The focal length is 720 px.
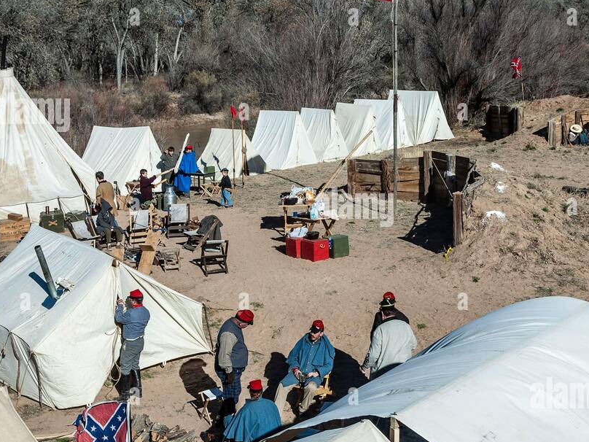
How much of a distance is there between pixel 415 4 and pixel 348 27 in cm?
528

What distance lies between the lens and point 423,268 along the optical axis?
556 inches

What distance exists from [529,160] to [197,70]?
34122 millimetres

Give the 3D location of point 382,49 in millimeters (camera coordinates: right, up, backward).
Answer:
(5710, 11110, -46459)

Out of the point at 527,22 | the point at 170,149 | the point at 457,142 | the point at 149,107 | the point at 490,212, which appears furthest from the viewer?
the point at 149,107

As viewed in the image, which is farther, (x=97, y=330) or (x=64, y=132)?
(x=64, y=132)

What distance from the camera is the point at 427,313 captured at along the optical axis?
12.1 meters

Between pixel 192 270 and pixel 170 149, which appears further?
pixel 170 149

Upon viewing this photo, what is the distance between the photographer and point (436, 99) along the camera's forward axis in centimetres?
3043

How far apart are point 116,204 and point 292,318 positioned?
825cm

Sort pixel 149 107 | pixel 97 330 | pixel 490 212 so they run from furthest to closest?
1. pixel 149 107
2. pixel 490 212
3. pixel 97 330

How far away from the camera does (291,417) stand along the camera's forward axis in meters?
9.04

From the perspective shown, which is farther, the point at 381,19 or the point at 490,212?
the point at 381,19

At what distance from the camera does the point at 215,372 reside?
35.7ft

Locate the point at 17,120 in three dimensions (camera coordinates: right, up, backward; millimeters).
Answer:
(-7230, 2620, -19600)

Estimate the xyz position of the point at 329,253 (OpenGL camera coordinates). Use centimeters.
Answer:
(76, -69, -1520)

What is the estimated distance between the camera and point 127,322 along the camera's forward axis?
9.78 meters

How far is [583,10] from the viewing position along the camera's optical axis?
2200 inches

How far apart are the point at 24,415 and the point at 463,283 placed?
25.2 feet

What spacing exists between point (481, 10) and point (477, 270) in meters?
26.9

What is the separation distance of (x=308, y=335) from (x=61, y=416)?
366cm

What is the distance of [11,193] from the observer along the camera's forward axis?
18992 millimetres

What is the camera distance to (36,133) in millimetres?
19727
